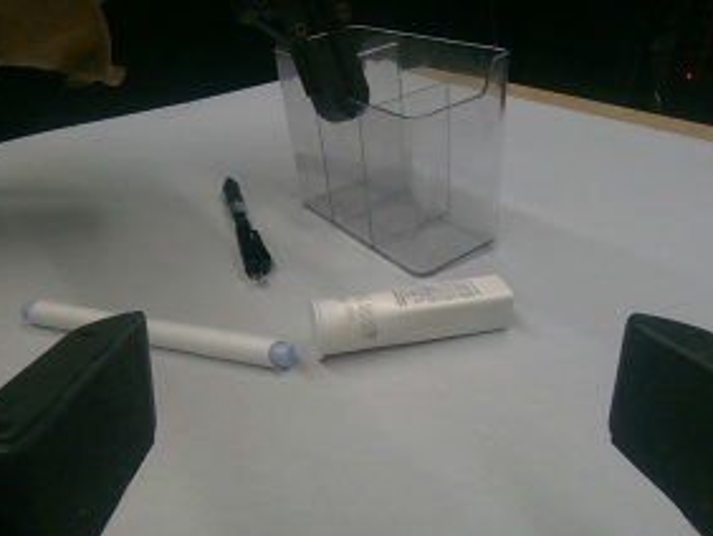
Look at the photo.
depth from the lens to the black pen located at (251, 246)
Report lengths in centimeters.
Approx. 31.5 centimeters

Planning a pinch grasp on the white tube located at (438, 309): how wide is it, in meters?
Approx. 0.022 meters

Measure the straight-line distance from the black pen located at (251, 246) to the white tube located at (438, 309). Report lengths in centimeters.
Approx. 12.5 centimeters

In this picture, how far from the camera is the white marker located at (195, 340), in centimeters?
Approx. 24.7 centimeters

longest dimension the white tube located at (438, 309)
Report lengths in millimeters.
Approx. 88 millimeters

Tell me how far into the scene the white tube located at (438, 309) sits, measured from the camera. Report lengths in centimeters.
Approx. 23.7 centimeters

